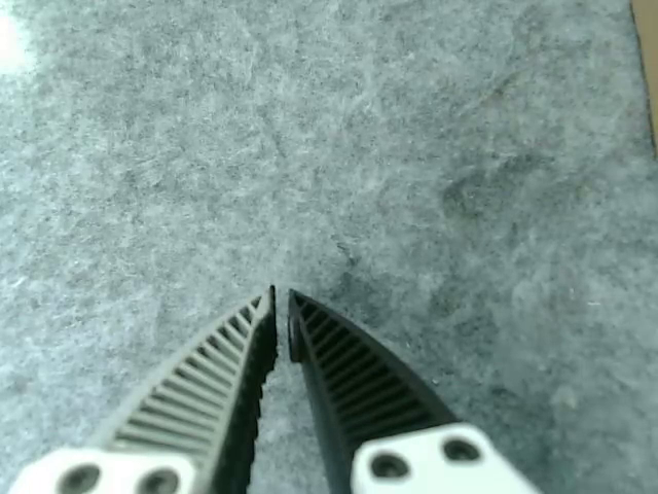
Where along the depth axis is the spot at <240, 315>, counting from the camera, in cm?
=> 11.5cm.
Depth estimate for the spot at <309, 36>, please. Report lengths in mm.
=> 162mm.
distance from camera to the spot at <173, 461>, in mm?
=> 73mm.
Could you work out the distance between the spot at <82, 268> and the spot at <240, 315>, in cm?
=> 6.6cm.
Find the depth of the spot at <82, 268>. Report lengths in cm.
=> 14.8cm.
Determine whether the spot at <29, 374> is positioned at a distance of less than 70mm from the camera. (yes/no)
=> No.
